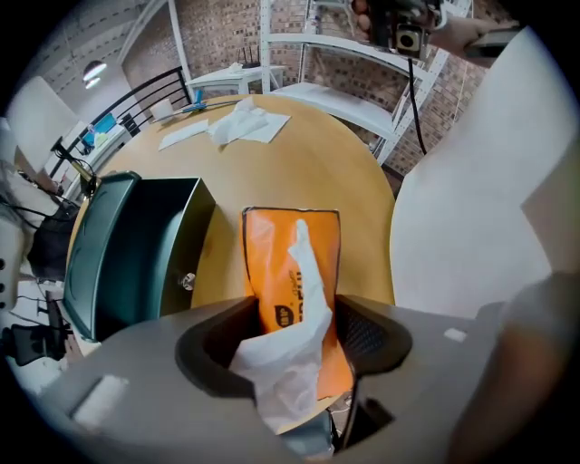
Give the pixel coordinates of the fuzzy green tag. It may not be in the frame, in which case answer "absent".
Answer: absent
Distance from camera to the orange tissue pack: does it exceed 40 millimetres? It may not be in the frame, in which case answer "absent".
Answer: Yes.
